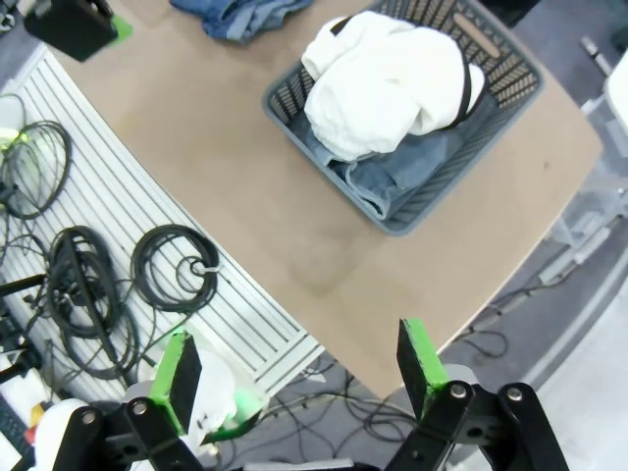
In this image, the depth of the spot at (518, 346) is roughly 1395 millimetres.
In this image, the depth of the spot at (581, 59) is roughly 1294 millimetres.
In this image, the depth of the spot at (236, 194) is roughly 503 millimetres.
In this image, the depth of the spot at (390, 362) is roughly 511 millimetres.
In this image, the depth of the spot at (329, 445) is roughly 1441 millimetres.
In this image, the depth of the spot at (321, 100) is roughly 372 millimetres.
